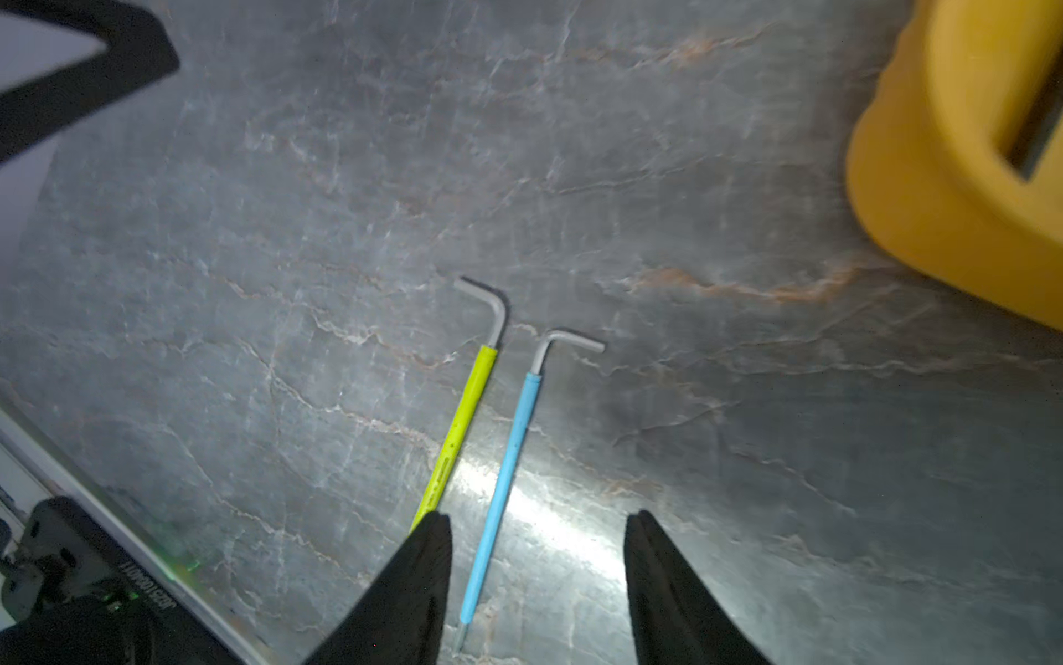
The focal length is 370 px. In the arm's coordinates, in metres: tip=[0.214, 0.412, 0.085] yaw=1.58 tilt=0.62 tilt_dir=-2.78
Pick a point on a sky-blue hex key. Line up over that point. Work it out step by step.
Sky-blue hex key: pixel (506, 461)
Where the gripper would land: (573, 469)
Error right in the image ≈ -0.029 m
Error up in the image ≈ 0.002 m
Image right, in the arm's axes = (cos(yaw), sin(yaw)) = (cos(1.58), sin(1.58)) = (-0.009, 1.000)
Image up, in the arm's axes = (-sin(yaw), cos(yaw)) = (-1.000, -0.009)
Move = error right * image right + error up * image up = -0.029 * (-0.009, 1.000) + 0.002 * (-1.000, -0.009) = (-0.002, -0.029) m
Target = tip + move = (0.214, 0.412) + (-0.002, -0.029) = (0.212, 0.383) m
Distance to move = sqrt((-0.002)^2 + (-0.029)^2) = 0.029 m
Lined up already (within 0.02 m)? 0.029 >= 0.02, so no
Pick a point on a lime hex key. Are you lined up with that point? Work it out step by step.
Lime hex key: pixel (460, 438)
Where the gripper would land: (573, 469)
Error right in the image ≈ -0.052 m
Error up in the image ≈ 0.010 m
Image right, in the arm's axes = (cos(yaw), sin(yaw)) = (cos(1.58), sin(1.58)) = (-0.009, 1.000)
Image up, in the arm's axes = (-sin(yaw), cos(yaw)) = (-1.000, -0.009)
Move = error right * image right + error up * image up = -0.052 * (-0.009, 1.000) + 0.010 * (-1.000, -0.009) = (-0.010, -0.052) m
Target = tip + move = (0.214, 0.412) + (-0.010, -0.052) = (0.204, 0.360) m
Distance to move = sqrt((-0.010)^2 + (-0.052)^2) = 0.053 m
Lined up (within 0.02 m)? 0.053 >= 0.02, so no
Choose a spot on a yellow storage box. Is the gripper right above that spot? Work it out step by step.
Yellow storage box: pixel (920, 189)
Where the gripper would land: (573, 469)
Error right in the image ≈ 0.103 m
Error up in the image ≈ 0.086 m
Image right, in the arm's axes = (cos(yaw), sin(yaw)) = (cos(1.58), sin(1.58)) = (-0.009, 1.000)
Image up, in the arm's axes = (-sin(yaw), cos(yaw)) = (-1.000, -0.009)
Move = error right * image right + error up * image up = 0.103 * (-0.009, 1.000) + 0.086 * (-1.000, -0.009) = (-0.087, 0.102) m
Target = tip + move = (0.214, 0.412) + (-0.087, 0.102) = (0.127, 0.514) m
Distance to move = sqrt((-0.087)^2 + 0.102^2) = 0.134 m
Lined up (within 0.02 m)? 0.134 >= 0.02, so no
